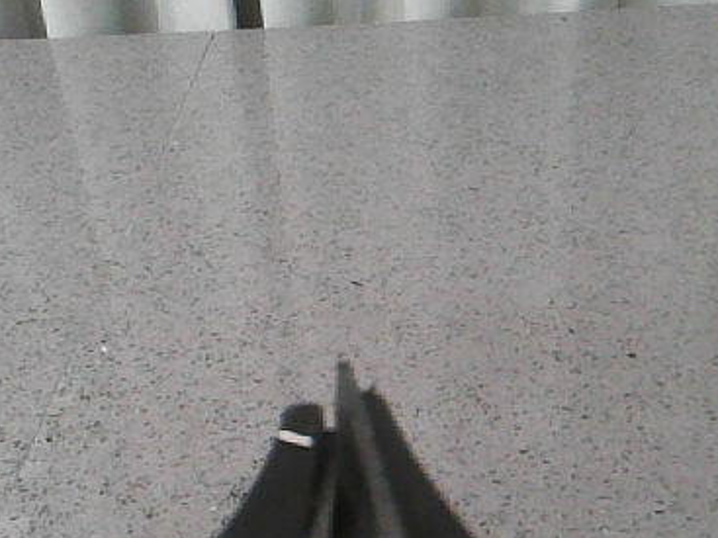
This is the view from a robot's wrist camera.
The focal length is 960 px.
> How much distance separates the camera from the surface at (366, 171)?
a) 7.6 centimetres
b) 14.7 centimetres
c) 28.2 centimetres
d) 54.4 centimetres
d) 54.4 centimetres
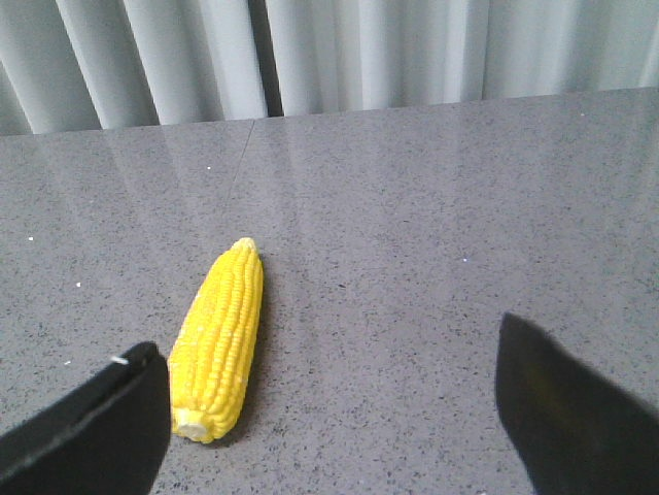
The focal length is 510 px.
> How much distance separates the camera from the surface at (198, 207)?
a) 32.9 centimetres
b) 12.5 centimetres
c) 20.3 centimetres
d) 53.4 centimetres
d) 53.4 centimetres
